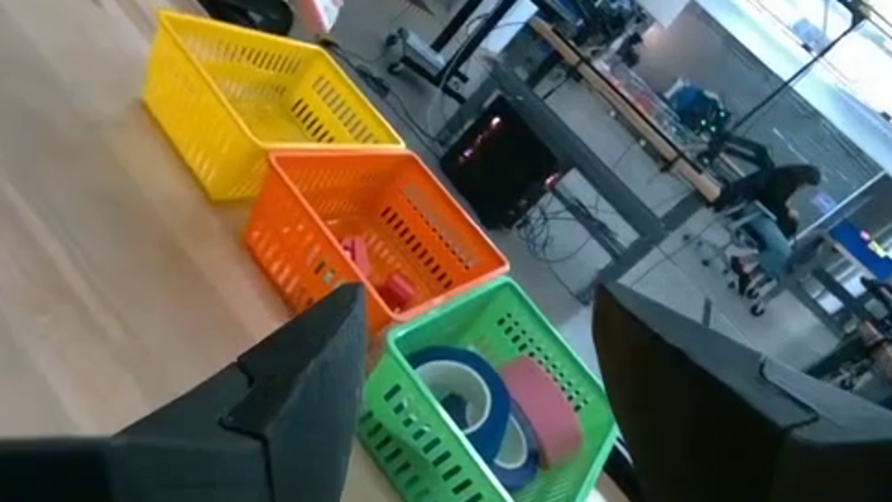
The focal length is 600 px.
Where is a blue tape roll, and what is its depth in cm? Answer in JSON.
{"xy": [455, 371], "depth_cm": 30.8}
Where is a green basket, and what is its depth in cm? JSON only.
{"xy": [492, 323], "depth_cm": 39.4}
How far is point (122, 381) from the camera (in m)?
0.232
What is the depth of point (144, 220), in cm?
30.1
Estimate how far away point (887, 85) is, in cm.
320.7
